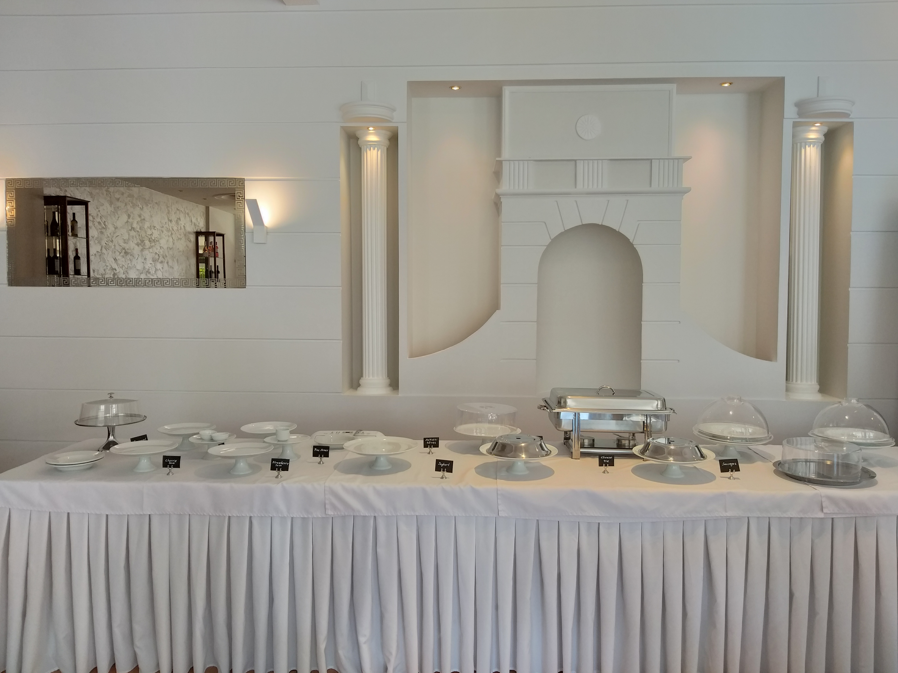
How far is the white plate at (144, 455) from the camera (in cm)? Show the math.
Edges: (110, 450), (178, 444)
Physical span ≈ 29.2 cm
Span in the image = √((178 − 110)² + (450 − 444)²) = 68 px
Focal length ≈ 670 px
Distance = focal length × physical span ÷ span in the image = 670 × 29.2 ÷ 68 = 287.7 cm
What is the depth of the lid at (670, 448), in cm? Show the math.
Edges: (638, 449), (705, 455)
Physical span ≈ 27.3 cm
Span in the image = √((705 − 638)² + (455 − 449)²) = 67 px
Distance = focal length × physical span ÷ span in the image = 670 × 27.3 ÷ 67 = 273.0 cm
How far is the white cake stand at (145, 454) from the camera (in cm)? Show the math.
Edges: (110, 450), (178, 443)
Physical span ≈ 29.5 cm
Span in the image = √((178 − 110)² + (450 − 443)²) = 68 px
Distance = focal length × physical span ÷ span in the image = 670 × 29.5 ÷ 68 = 290.7 cm
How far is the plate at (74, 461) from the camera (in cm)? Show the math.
Edges: (45, 462), (104, 456)
Physical span ≈ 24.9 cm
Span in the image = √((104 − 45)² + (462 − 456)²) = 59 px
Distance = focal length × physical span ÷ span in the image = 670 × 24.9 ÷ 59 = 282.8 cm
